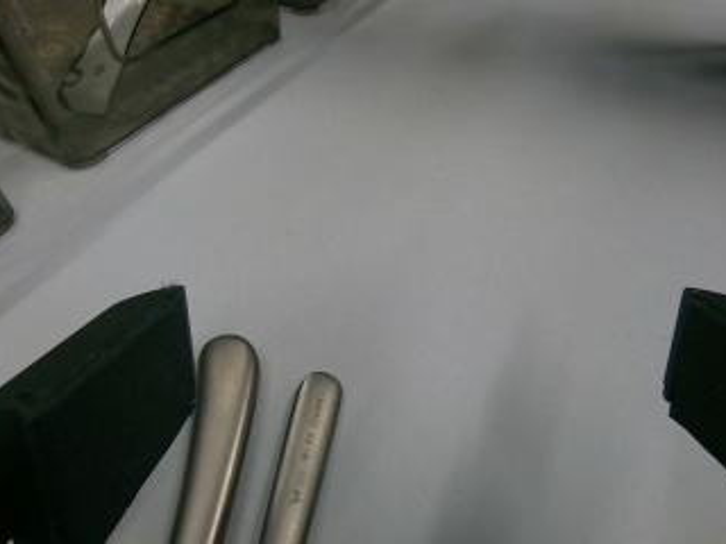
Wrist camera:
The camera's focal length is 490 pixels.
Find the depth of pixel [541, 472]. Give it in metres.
around 0.136 m
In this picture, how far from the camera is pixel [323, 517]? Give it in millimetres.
around 127 mm
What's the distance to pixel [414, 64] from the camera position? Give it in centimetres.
around 28.1 cm
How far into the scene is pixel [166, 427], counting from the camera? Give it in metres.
around 0.078 m
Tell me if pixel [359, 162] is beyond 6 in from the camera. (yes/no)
yes
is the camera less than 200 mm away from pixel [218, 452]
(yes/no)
yes
